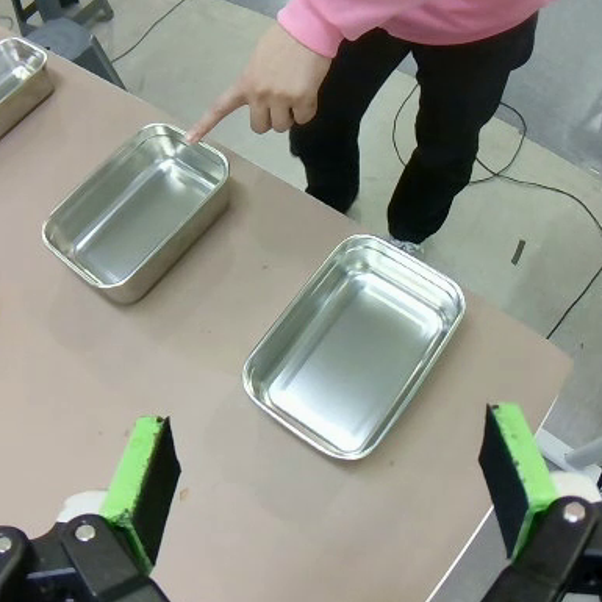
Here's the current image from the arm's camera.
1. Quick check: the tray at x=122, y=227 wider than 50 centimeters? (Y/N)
N
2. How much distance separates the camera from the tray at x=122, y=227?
About 59.4 centimeters.
